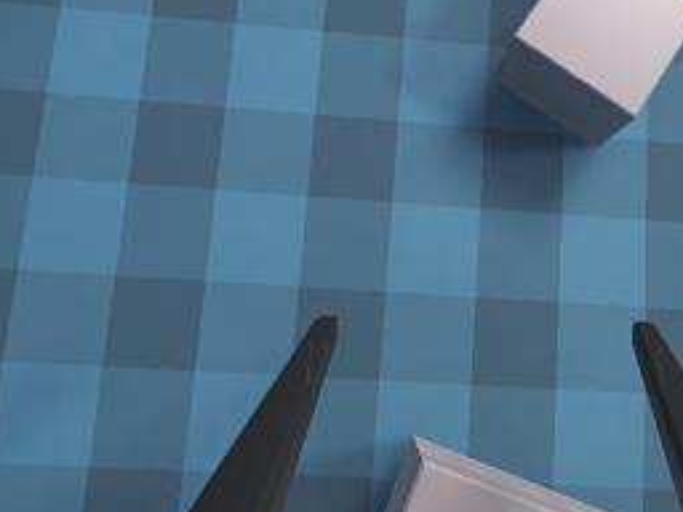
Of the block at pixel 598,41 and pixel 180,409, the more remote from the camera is pixel 180,409.
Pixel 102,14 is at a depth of 250 mm.
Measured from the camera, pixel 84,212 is 246 mm away.
